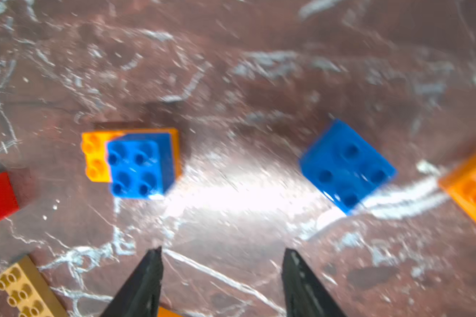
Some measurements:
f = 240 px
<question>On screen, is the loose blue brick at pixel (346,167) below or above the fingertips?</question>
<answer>Above</answer>
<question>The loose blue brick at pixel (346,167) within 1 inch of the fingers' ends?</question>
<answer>No</answer>
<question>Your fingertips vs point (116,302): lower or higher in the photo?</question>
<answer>Higher</answer>
